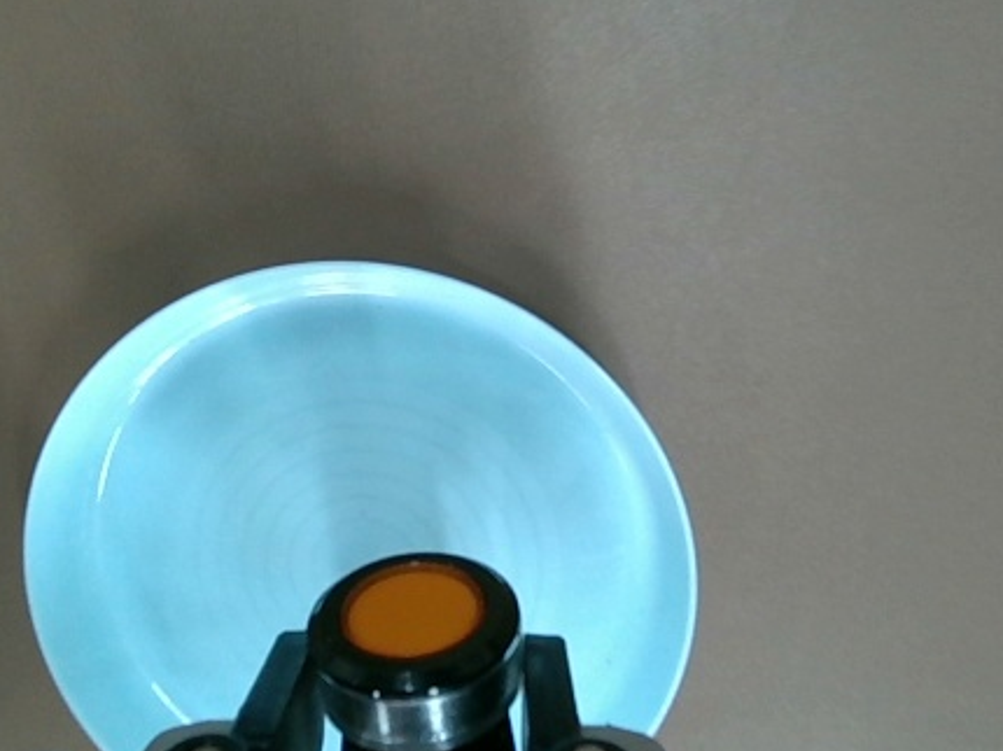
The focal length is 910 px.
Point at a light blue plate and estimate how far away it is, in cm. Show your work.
Position in the image: (306, 423)
Edges: (27, 529), (674, 484)
Span in the image = sqrt((674 - 27)^2 + (529 - 484)^2) = 649 px
Physical span ≈ 17.6 cm
Distance = focal length * physical span / span in the image = 910 * 17.6 / 649 = 24.7 cm
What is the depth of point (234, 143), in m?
0.233
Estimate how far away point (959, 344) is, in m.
0.240
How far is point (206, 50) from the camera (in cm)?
22.7
